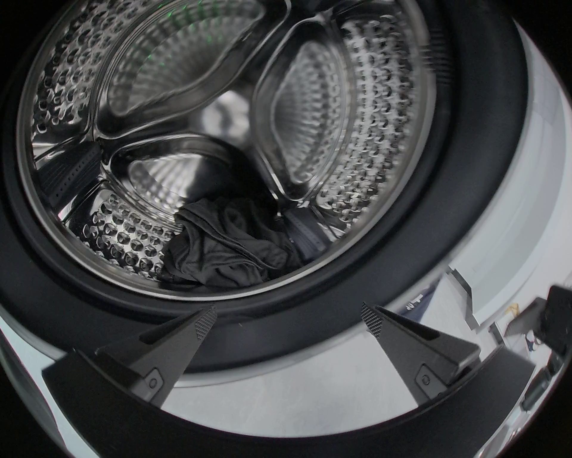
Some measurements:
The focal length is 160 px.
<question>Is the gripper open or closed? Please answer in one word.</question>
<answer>Open</answer>
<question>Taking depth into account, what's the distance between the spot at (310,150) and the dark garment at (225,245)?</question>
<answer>roughly 262 mm</answer>
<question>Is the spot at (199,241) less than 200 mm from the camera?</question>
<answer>yes</answer>
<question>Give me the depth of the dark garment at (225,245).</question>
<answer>roughly 174 mm</answer>
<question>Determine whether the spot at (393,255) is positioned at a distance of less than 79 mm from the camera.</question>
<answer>no</answer>
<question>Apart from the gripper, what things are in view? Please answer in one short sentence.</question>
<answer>A front-loading washing machine with a metal drum, a rubber door seal and a crumpled garment are in view.</answer>
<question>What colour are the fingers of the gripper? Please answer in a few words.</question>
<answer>Dark grey to black</answer>
